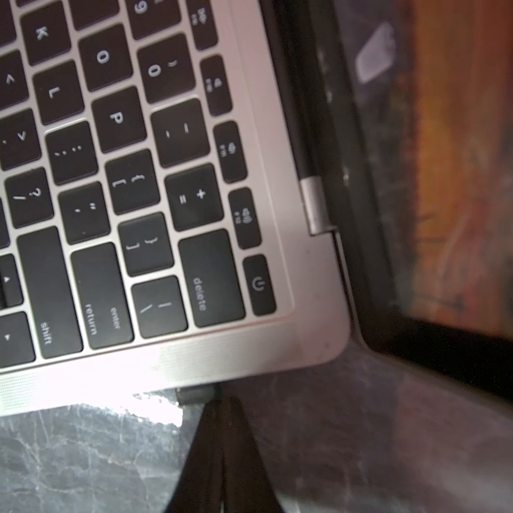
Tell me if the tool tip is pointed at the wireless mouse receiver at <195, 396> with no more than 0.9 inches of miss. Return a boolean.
True
